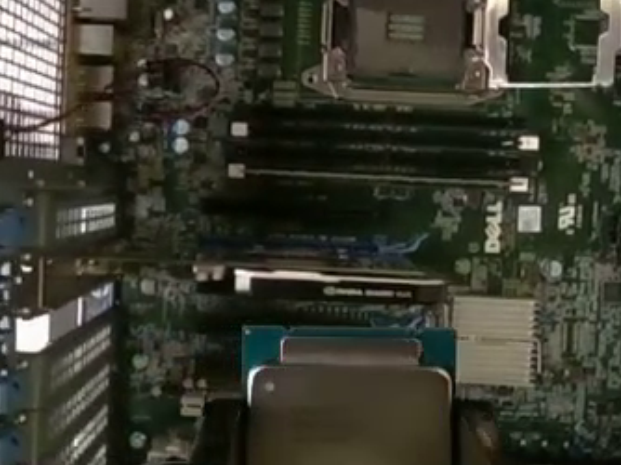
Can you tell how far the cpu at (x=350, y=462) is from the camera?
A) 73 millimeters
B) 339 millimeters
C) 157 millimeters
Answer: C) 157 millimeters
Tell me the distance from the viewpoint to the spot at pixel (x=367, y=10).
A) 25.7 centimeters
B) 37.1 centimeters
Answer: B) 37.1 centimeters
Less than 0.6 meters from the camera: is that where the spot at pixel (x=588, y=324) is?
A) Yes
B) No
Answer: A) Yes
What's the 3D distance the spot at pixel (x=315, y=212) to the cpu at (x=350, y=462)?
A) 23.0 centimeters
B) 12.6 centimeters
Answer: A) 23.0 centimeters
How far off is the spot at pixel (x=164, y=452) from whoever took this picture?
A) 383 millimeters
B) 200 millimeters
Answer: A) 383 millimeters
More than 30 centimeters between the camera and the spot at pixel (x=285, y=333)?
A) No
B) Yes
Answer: A) No
